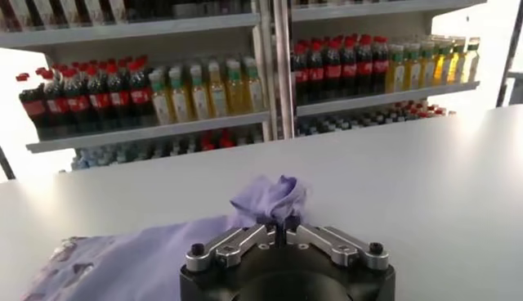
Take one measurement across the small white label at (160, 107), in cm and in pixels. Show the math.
Physical span ≈ 10.8 cm
Endpoints: (158, 95), (164, 123)
Span in pixels = sqrt((164 - 158)^2 + (123 - 95)^2) = 29 px
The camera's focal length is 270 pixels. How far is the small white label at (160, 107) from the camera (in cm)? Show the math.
Depth = focal length * physical span / span in pixels = 270 * 10.8 / 29 = 100.6 cm
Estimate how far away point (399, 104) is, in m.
1.393
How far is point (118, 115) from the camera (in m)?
0.998
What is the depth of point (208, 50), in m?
1.297
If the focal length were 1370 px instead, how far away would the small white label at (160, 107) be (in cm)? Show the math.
Depth = focal length * physical span / span in pixels = 1370 * 10.8 / 29 = 510.2 cm
